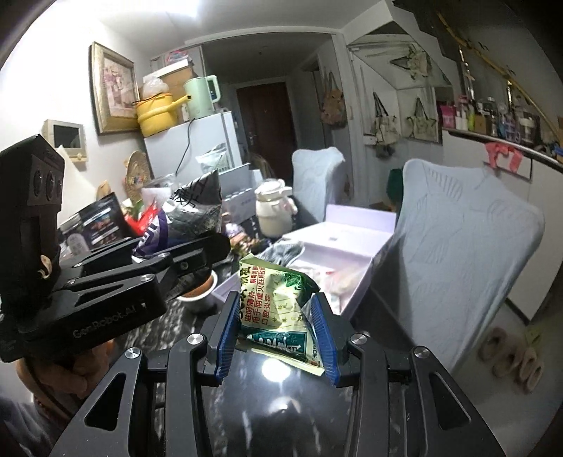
<question>Is point (x=226, y=162) nearer than 100 cm to the camera or not?
A) No B) Yes</question>
<answer>B</answer>
<question>What is the direct line distance between point (x=187, y=80) and point (x=226, y=162)?
A) 106 cm B) 32 cm C) 71 cm D) 48 cm</question>
<answer>C</answer>
<question>Tell me the distance from the camera to point (x=164, y=161).
A) 424 cm B) 100 cm C) 206 cm</question>
<answer>B</answer>
<question>Between point (x=346, y=190) and point (x=349, y=139), what's the distance?
A) 123 cm B) 57 cm</question>
<answer>B</answer>
<question>So how far away from us is point (x=346, y=190) in this picture?
A) 551 cm B) 352 cm C) 144 cm D) 225 cm</question>
<answer>D</answer>
<question>Taking depth into account, what's the distance between point (x=164, y=161) and point (x=238, y=89)?
A) 68 cm B) 144 cm C) 306 cm D) 32 cm</question>
<answer>C</answer>
<question>Checking: how far is point (x=320, y=398) from my camera right now?
A) 13 cm B) 23 cm</question>
<answer>B</answer>
<question>Depth ordering question: point (x=187, y=80) in front of point (x=349, y=139) relative to the camera?
A) No B) Yes</question>
<answer>B</answer>
